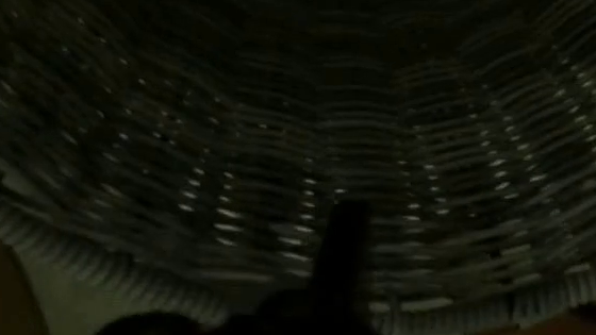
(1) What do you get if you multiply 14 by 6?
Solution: 84
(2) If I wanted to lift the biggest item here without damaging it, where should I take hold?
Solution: By its thick, sturdy rim
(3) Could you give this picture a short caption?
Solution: Looking into a dim wicker basket
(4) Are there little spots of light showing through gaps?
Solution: Yes, many small ones
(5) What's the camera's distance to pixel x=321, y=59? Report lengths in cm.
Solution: 31.2 cm
